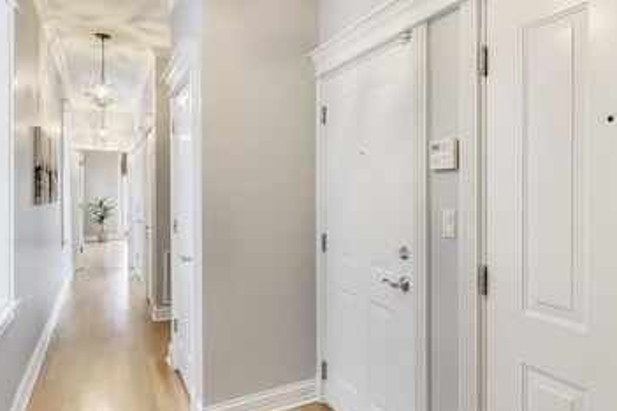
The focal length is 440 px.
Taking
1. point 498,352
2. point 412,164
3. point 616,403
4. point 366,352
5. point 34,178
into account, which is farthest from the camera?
point 34,178

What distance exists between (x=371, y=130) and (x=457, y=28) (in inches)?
29.2

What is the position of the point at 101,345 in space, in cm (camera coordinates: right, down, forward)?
(-180, 126, 441)

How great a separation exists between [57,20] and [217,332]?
11.3 feet

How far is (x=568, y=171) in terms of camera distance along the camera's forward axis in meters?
1.22

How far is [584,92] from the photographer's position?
1.17m

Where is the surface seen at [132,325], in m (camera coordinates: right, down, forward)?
(-1.75, 1.26, 5.03)

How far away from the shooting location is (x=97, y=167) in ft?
42.6

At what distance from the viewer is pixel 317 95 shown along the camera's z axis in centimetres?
283

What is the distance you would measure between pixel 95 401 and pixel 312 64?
262cm

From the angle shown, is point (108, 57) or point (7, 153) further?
point (108, 57)

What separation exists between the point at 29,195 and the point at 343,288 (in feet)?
7.54

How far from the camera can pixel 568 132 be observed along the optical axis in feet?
4.01

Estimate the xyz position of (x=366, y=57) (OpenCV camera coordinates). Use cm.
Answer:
(33, -79, 233)

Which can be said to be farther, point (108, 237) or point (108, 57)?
point (108, 237)

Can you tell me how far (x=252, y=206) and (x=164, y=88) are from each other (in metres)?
2.69

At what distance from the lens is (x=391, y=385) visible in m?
2.17

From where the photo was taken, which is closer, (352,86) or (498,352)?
(498,352)

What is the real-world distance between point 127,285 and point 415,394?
612 centimetres

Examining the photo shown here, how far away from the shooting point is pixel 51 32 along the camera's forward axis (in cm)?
439

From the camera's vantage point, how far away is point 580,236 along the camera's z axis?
119cm

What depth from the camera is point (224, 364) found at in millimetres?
2708

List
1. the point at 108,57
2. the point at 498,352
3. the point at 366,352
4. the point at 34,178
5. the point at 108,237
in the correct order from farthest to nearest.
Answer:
the point at 108,237
the point at 108,57
the point at 34,178
the point at 366,352
the point at 498,352
